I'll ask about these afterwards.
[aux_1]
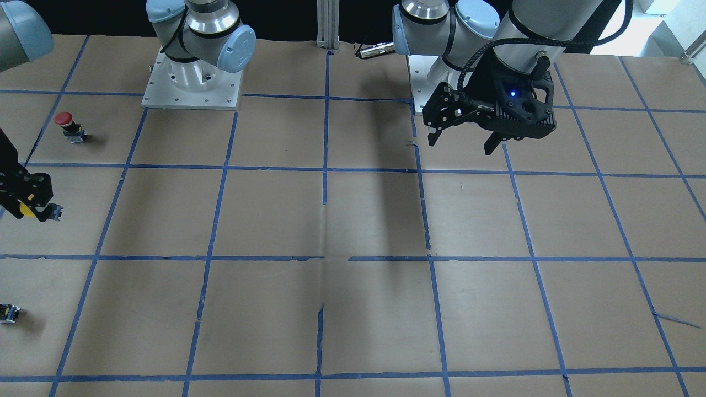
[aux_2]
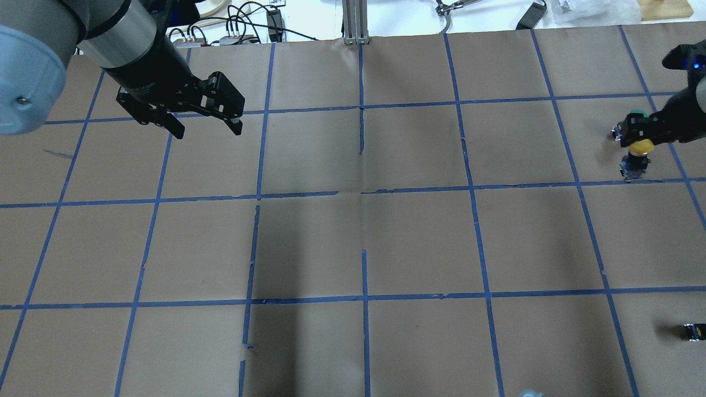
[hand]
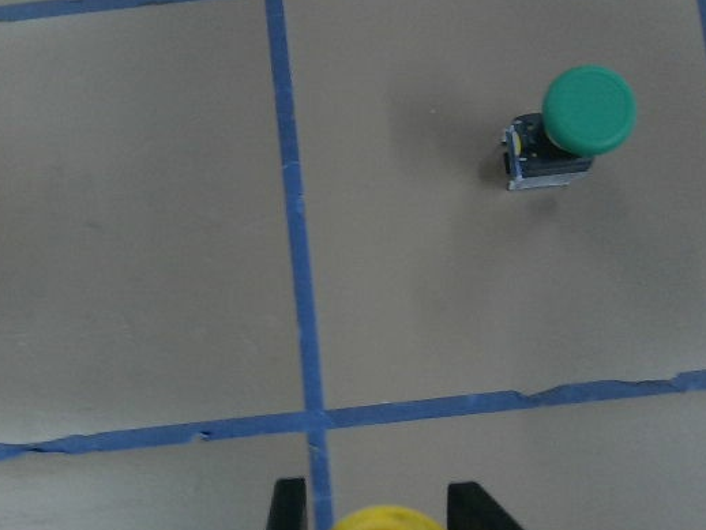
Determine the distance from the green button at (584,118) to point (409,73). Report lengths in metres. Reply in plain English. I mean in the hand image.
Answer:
I get 0.113 m.
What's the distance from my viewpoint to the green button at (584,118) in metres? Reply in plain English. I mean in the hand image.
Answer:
I'd estimate 0.263 m.
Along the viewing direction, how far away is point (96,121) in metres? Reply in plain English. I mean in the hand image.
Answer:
Close to 0.340 m.
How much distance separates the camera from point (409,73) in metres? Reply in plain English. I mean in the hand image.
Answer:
The depth is 0.345 m.
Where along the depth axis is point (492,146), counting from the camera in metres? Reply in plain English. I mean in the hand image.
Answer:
That's 0.340 m.
